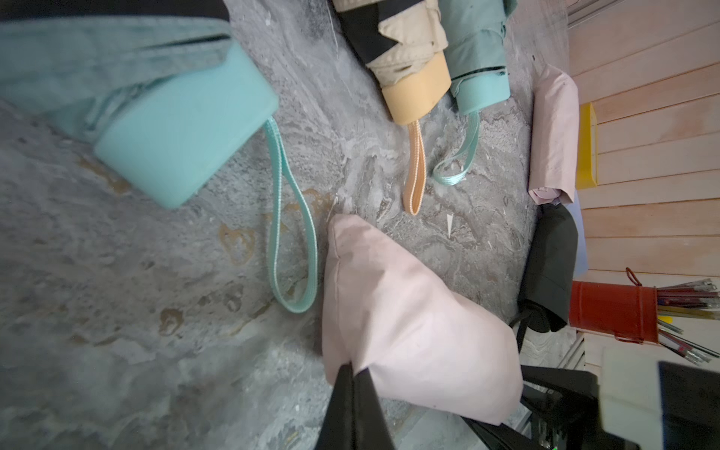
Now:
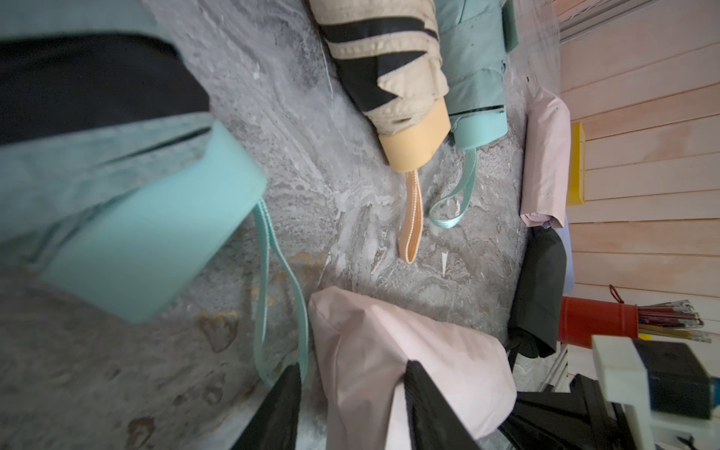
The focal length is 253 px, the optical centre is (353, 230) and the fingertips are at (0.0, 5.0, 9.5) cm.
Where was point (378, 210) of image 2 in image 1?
[382, 162]
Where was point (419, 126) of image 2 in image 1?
[420, 74]
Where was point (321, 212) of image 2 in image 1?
[328, 155]
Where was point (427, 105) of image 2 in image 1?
[426, 53]
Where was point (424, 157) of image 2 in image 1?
[425, 106]
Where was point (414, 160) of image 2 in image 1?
[416, 110]
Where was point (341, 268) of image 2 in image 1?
[348, 210]
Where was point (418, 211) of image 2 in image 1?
[421, 162]
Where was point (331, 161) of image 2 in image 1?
[337, 109]
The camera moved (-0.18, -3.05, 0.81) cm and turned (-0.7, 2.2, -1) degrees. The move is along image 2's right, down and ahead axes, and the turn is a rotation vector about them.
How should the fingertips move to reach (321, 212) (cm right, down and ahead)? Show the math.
Match in image 1: (328, 155)
Lens distortion: small
Without the rotation = (328, 155) rotated by (0.7, -2.2, 1) degrees = (319, 151)
Disparity in y = 151 - 212 = -61 px
Pixels from centre = 151 - 230 = -79 px
Depth = (focal length * move down - pixels from centre * move ahead) / disparity = (253 * (-3.05) - (-79) * 0.81) / (-61) = (-771.65 - (-63.99)) / (-61) = -707.66 / (-61) = 11.6 cm
Right of the camera = (x - centre x) * depth / focal length = (321 - 353) * 11.6 / 253 = -1.5 cm
Down from the camera = (y - centre y) * depth / focal length = (212 - 230) * 11.6 / 253 = -0.8 cm
From the fingertips = (right, down, depth) - fingertips = (-1.5, -0.8, 11.6) - (0.0, 5.0, 9.5) = (-1.5, -5.8, 2.1) cm
Would closing now pinch that exact spot? no
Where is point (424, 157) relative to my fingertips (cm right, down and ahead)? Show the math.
Match in image 1: (425, 106)
Lens distortion: small
Without the rotation = (425, 106) rotated by (0.7, -2.2, 1) degrees = (417, 105)
Disparity in y = 105 - 157 = -52 px
Pixels from centre = 105 - 230 = -125 px
Depth = (focal length * move down - pixels from centre * move ahead) / disparity = (253 * (-3.05) - (-125) * 0.81) / (-52) = (-771.65 - (-101.25)) / (-52) = -670.4 / (-52) = 12.9 cm
Right of the camera ~ 3.6 cm
Down from the camera ~ -3.5 cm
From the fingertips = (right, down, depth) - fingertips = (3.6, -3.5, 12.9) - (0.0, 5.0, 9.5) = (3.6, -8.5, 3.4) cm
Would closing now pinch that exact spot? no
